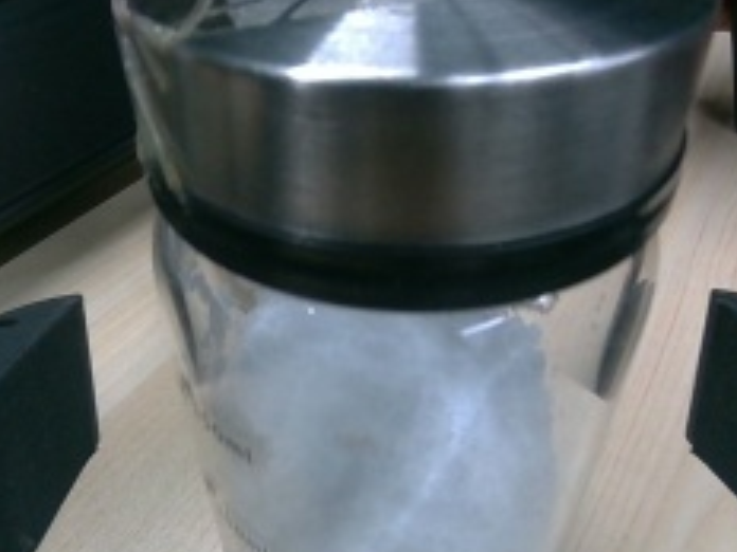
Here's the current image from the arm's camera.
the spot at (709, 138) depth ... 14.4 inches.
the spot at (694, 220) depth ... 12.2 inches.
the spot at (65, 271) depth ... 11.3 inches.
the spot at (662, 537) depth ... 7.7 inches.
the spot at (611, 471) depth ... 8.3 inches.
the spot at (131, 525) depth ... 7.8 inches.
